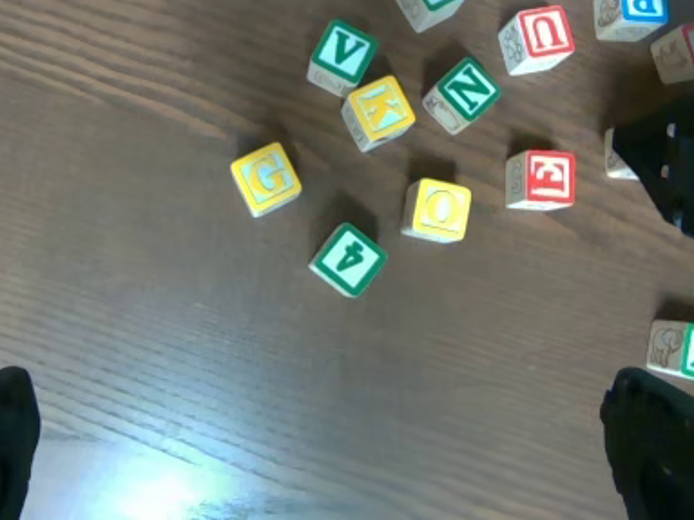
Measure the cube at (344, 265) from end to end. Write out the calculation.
Physical span ≈ 3.1 cm
Endpoints: (331, 283), (367, 237)
Span in the image = √((367 - 331)² + (283 - 237)²) = 58 px
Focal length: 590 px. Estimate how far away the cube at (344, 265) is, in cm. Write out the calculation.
Distance from the camera = focal length · physical span / span in the image = 590 · 3.1 / 58 = 31.5 cm
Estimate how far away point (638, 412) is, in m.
0.085
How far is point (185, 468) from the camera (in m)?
0.322
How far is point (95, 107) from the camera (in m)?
0.346
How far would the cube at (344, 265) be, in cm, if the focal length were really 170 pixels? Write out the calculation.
Distance from the camera = focal length · physical span / span in the image = 170 · 3.1 / 58 = 9.1 cm
